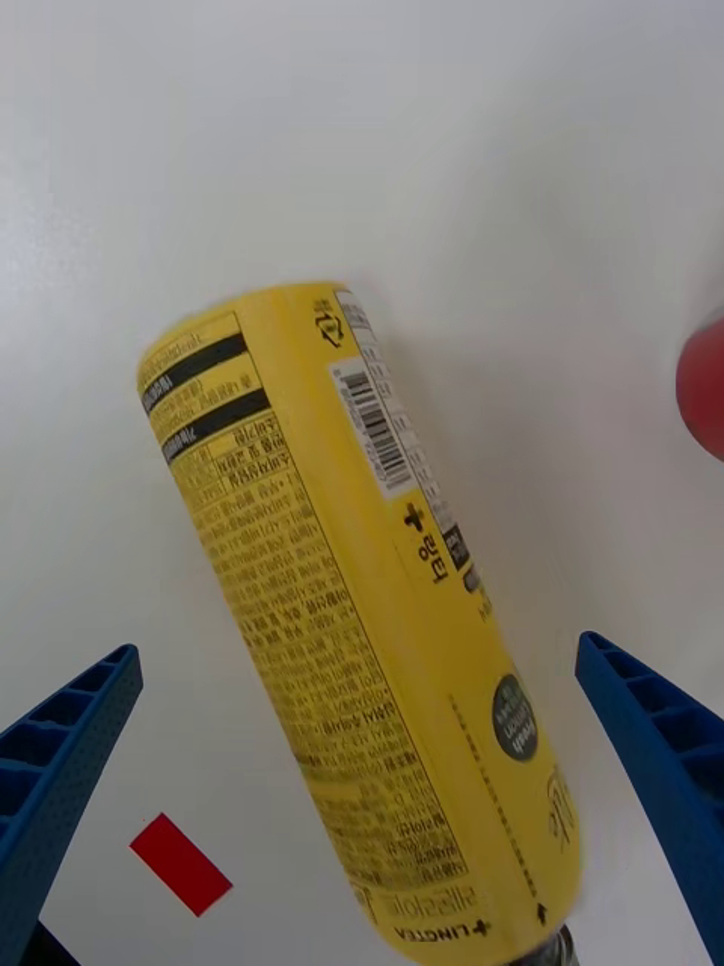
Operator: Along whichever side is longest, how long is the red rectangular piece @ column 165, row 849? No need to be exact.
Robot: 0.03 meters
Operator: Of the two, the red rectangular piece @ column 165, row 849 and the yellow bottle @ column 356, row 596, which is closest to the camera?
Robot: the yellow bottle
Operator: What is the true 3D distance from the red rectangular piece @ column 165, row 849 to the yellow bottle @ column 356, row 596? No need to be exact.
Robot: 0.15 meters
